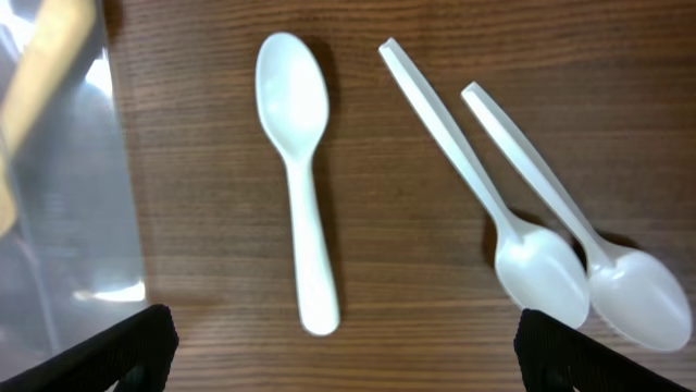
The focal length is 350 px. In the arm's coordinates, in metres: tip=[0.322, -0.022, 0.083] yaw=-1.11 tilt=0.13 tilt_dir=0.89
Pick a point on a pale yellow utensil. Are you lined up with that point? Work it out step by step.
Pale yellow utensil: pixel (66, 16)
Spot straight below the gripper: (355, 207)
Offset right in the picture ≈ -0.129 m
Offset up in the picture ≈ 0.090 m
Picture right, in the arm's axes = (cos(yaw), sin(yaw)) = (cos(-1.11), sin(-1.11)) = (0.445, -0.896)
Picture up, in the arm's axes = (-sin(yaw), cos(yaw)) = (0.896, 0.445)
Move = offset right · picture right + offset up · picture up = -0.129 · (0.445, -0.896) + 0.090 · (0.896, 0.445) = (0.023, 0.156) m
New position = tip + move = (0.322, -0.022) + (0.023, 0.156) = (0.345, 0.134) m
Length of the move = √(0.023² + 0.156²) = 0.158 m
Lined up (within 0.02 m)? 0.158 ≥ 0.02, so no
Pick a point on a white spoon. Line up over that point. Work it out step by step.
White spoon: pixel (539, 271)
Spot straight below the gripper: (355, 207)
Offset right in the picture ≈ 0.094 m
Offset up in the picture ≈ -0.027 m
Picture right, in the arm's axes = (cos(yaw), sin(yaw)) = (cos(-1.11), sin(-1.11)) = (0.445, -0.896)
Picture up, in the arm's axes = (-sin(yaw), cos(yaw)) = (0.896, 0.445)
Move = offset right · picture right + offset up · picture up = 0.094 · (0.445, -0.896) + (-0.027) · (0.896, 0.445) = (0.018, -0.096) m
New position = tip + move = (0.322, -0.022) + (0.018, -0.096) = (0.340, -0.118) m
Length of the move = √(0.018² + (-0.096)²) = 0.098 m
Lined up already (within 0.02 m)? 0.098 ≥ 0.02, so no
